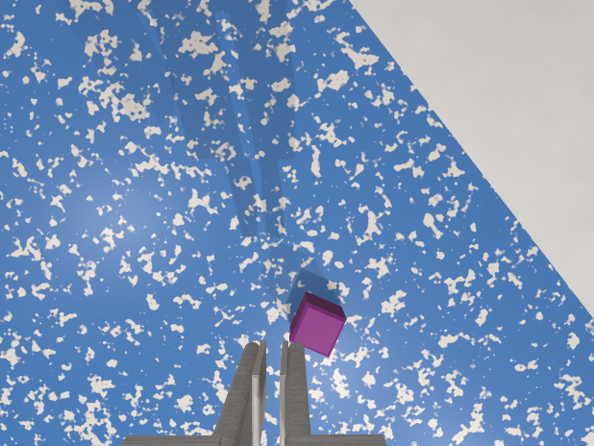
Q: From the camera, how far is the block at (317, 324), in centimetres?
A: 15.5 cm
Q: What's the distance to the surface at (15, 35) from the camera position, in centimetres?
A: 16.2 cm
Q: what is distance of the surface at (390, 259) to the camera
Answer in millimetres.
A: 173 mm
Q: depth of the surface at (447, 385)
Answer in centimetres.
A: 17.9 cm
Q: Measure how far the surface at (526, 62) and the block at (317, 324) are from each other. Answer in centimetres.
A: 16.2 cm
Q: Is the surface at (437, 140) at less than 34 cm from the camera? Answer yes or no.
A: yes
